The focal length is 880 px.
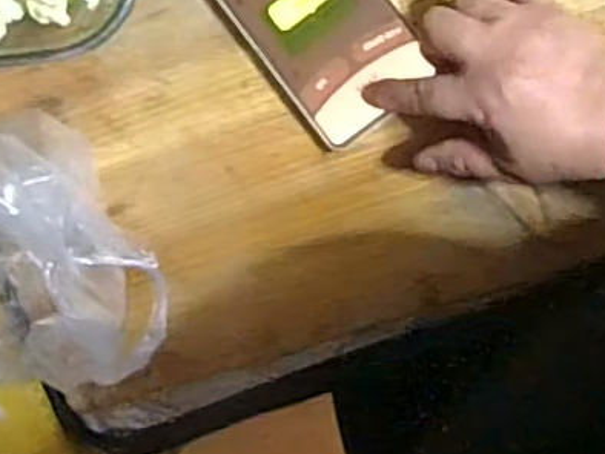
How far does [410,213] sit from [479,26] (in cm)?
12.1

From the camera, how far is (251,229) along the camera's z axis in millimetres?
522

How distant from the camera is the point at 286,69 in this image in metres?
0.49

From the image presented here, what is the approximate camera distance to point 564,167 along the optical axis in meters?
0.43

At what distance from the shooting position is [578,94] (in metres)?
0.42

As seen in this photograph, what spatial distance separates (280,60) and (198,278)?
0.14m

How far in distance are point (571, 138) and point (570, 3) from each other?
0.10 meters

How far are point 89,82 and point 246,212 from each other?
115 millimetres

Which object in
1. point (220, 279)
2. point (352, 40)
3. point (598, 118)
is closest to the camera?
point (598, 118)

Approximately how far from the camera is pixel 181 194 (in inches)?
20.39

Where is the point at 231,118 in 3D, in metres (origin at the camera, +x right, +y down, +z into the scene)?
(-0.040, -0.062, 0.510)

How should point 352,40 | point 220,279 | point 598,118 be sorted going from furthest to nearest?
point 220,279
point 352,40
point 598,118

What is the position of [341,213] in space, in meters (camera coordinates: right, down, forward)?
(0.023, -0.008, 0.513)

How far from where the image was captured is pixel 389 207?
50.8cm

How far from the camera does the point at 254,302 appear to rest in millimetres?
540

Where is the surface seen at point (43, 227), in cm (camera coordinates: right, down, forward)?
(-11.7, 0.0, 41.2)

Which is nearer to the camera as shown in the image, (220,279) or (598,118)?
(598,118)

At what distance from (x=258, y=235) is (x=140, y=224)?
2.71 inches

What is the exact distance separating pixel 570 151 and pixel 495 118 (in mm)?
40

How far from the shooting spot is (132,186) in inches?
20.36

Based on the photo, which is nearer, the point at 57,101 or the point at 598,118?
the point at 598,118

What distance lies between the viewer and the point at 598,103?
415 mm

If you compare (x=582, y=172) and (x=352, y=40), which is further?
(x=352, y=40)
